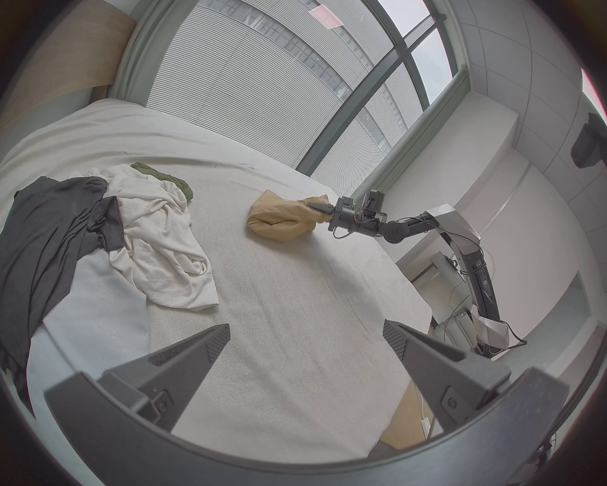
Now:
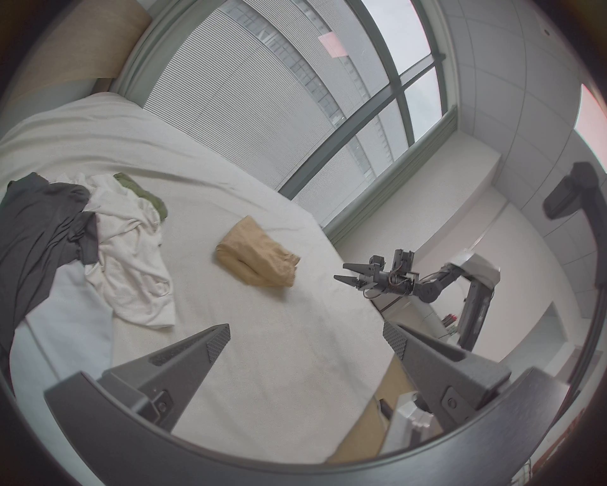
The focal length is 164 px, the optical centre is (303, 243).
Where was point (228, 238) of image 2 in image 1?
[257, 211]
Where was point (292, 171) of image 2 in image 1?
[306, 149]
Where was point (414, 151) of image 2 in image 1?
[428, 116]
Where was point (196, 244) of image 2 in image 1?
[227, 221]
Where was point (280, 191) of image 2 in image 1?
[297, 168]
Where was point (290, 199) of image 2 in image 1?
[308, 176]
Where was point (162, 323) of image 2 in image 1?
[204, 303]
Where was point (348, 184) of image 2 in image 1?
[365, 156]
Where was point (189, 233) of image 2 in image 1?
[218, 211]
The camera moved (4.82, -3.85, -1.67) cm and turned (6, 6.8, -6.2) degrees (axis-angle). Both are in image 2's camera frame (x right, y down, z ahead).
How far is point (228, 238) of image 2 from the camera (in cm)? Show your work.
In image 1: (257, 211)
Lens distortion: small
Corrected for the turn = (257, 211) rotated by (-6, -6.8, 6.2) degrees = (239, 222)
Shift in y = 222 - 238 = -16 px
Pixels from centre = 222 - 243 = -21 px
Depth = (focal length * move down - pixels from centre * move ahead) / shift = (164 * (-3.85) - (-21) * (-1.67)) / (-16) = (-631.4 - 35.07) / (-16) = -666.47 / (-16) = 41.7 cm
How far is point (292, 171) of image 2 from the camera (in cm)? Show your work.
In image 1: (306, 149)
Lens distortion: too large to triangulate
Depth ~ 147.5 cm
